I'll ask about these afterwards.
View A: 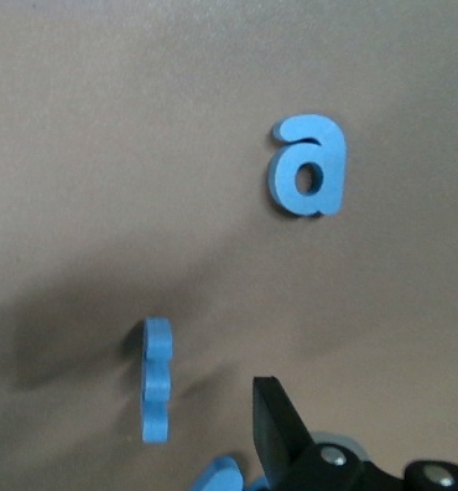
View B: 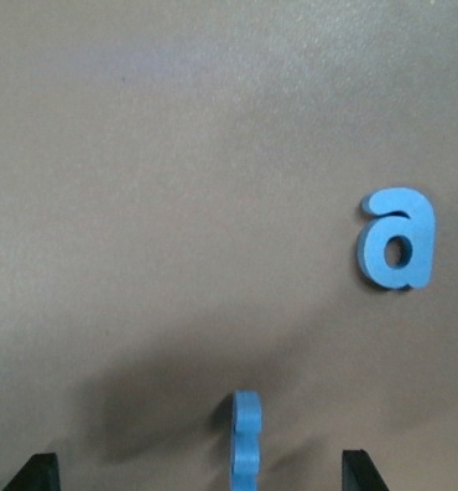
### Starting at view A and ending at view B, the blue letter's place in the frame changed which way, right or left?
Right

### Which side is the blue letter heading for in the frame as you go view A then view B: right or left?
Right

